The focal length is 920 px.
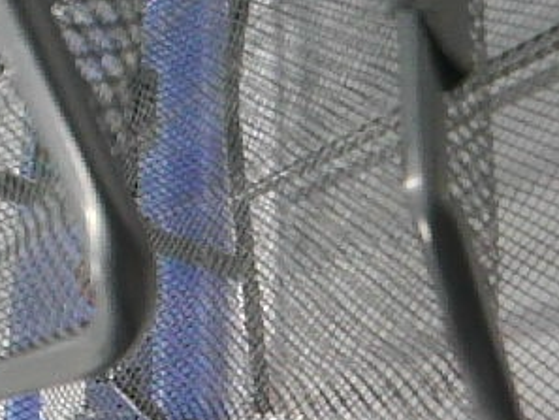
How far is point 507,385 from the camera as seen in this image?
120mm

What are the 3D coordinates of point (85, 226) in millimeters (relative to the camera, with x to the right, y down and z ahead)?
(-20, 2, 101)

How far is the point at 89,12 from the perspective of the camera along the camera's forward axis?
10.9cm

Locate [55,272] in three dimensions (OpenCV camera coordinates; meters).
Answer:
(-0.033, 0.009, 0.143)

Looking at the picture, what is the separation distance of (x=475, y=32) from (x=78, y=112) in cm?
6.5

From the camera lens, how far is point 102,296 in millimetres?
105

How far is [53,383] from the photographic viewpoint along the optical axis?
0.127 meters

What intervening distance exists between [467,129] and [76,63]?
5.1 cm

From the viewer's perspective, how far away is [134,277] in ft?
0.345

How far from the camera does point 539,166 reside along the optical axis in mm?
270

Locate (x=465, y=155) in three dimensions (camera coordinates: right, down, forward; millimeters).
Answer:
(25, -7, 121)

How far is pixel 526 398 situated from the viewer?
0.272 metres

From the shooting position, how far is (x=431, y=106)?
11.7 cm

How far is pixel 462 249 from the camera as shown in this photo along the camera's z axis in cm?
11.3
